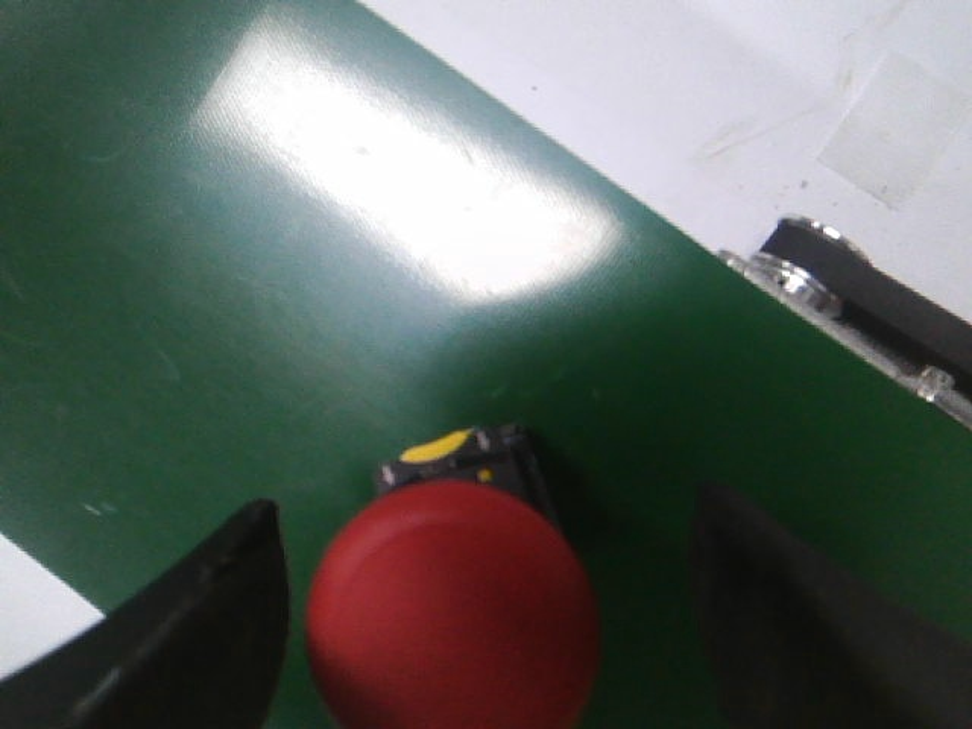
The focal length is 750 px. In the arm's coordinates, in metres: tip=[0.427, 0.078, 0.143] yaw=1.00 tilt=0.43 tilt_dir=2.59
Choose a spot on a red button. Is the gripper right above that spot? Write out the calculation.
Red button: at (454, 615)
Spot straight below the gripper: (499, 552)
Gap right in the picture ≈ -0.006 m
Gap up in the picture ≈ -0.005 m
Picture right, in the arm's axes = (cos(yaw), sin(yaw)) = (cos(1.00), sin(1.00)) = (0.540, 0.841)
Picture up, in the arm's axes = (-sin(yaw), cos(yaw)) = (-0.841, 0.540)
Move = gap right × picture right + gap up × picture up = -0.006 × (0.540, 0.841) + (-0.005) × (-0.841, 0.540) = (0.001, -0.008) m
Goal = tip + move = (0.427, 0.078) + (0.001, -0.008) = (0.428, 0.070) m
Length of the move = √(0.001² + (-0.008)²) = 0.008 m
Lined up (within 0.02 m)? 0.008 < 0.02, so yes
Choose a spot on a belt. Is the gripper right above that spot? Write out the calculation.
Belt: at (230, 274)
Spot straight below the gripper: (499, 552)
Gap right in the picture ≈ -0.061 m
Gap up in the picture ≈ 0.054 m
Picture right, in the arm's axes = (cos(yaw), sin(yaw)) = (cos(1.00), sin(1.00)) = (0.540, 0.841)
Picture up, in the arm's axes = (-sin(yaw), cos(yaw)) = (-0.841, 0.540)
Move = gap right × picture right + gap up × picture up = -0.061 × (0.540, 0.841) + 0.054 × (-0.841, 0.540) = (-0.078, -0.022) m
Goal = tip + move = (0.427, 0.078) + (-0.078, -0.022) = (0.349, 0.056) m
Length of the move = √((-0.078)² + (-0.022)²) = 0.081 m
Lined up (within 0.02 m)? 0.081 ≥ 0.02, so no
